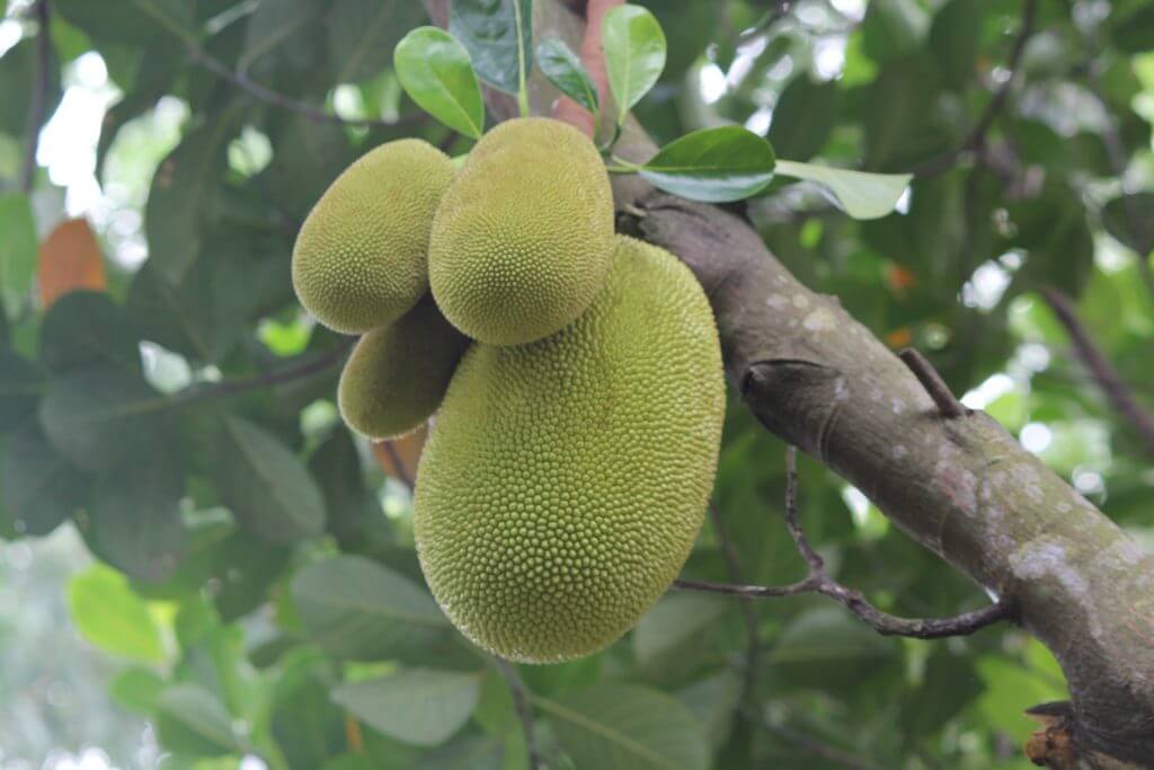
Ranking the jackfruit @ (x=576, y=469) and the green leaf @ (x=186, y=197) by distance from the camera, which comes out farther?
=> The green leaf.
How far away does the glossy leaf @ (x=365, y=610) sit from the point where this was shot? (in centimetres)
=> Around 161.7 cm.
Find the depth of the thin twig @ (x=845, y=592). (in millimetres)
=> Around 1103 mm.
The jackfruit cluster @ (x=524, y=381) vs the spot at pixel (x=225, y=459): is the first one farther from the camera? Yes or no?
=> No.
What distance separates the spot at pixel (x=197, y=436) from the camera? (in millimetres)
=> Around 1837 mm.
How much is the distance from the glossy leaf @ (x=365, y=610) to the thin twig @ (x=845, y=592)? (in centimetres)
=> Around 64.4 cm.
